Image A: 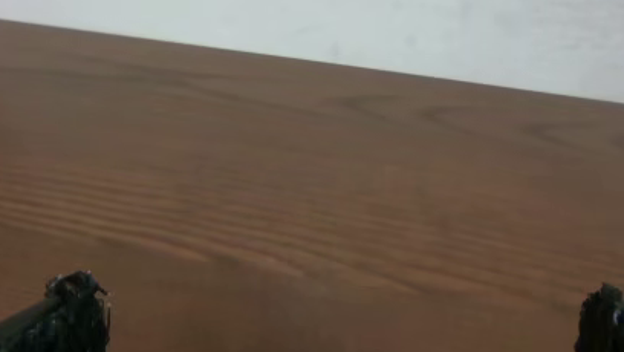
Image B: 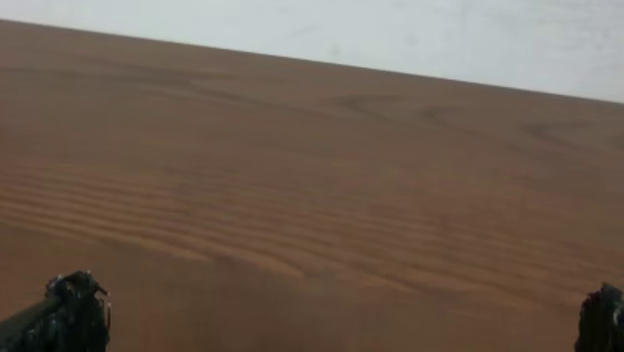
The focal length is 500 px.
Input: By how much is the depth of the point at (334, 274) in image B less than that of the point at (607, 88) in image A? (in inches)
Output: 10.0 inches
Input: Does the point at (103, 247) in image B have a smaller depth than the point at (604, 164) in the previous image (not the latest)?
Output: yes
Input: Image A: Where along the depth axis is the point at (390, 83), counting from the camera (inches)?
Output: 22.6 inches
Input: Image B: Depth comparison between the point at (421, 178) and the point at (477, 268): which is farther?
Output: the point at (421, 178)
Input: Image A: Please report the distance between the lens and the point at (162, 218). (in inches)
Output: 14.2 inches
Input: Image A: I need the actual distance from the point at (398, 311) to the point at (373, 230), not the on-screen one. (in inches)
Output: 2.9 inches
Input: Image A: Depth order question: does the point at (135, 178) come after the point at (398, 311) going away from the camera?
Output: yes
